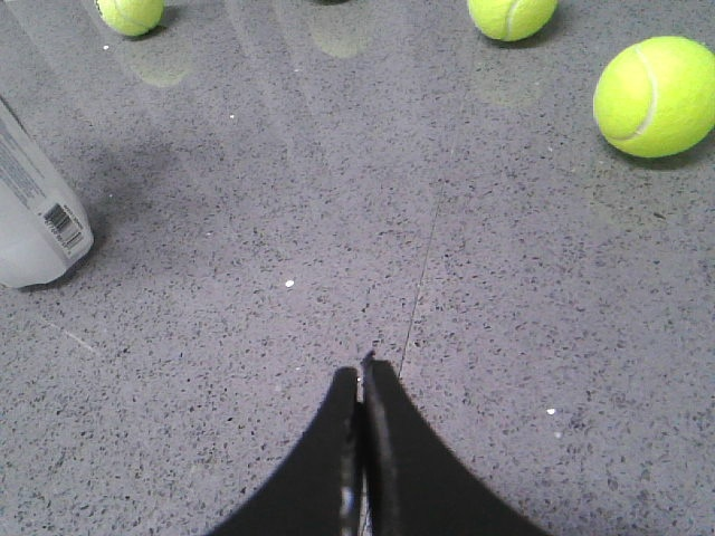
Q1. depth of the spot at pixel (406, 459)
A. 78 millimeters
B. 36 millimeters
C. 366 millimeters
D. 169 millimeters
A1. A. 78 millimeters

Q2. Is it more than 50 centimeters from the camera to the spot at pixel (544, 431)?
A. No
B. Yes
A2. A. No

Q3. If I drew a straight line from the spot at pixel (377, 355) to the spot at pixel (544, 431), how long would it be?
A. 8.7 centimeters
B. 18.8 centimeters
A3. A. 8.7 centimeters

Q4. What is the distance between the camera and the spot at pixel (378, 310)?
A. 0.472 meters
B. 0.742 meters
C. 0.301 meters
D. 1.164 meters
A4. C. 0.301 meters

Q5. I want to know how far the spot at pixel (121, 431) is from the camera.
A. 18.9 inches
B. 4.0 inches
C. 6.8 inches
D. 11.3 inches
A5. D. 11.3 inches

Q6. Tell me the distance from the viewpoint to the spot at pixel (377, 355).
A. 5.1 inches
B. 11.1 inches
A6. B. 11.1 inches

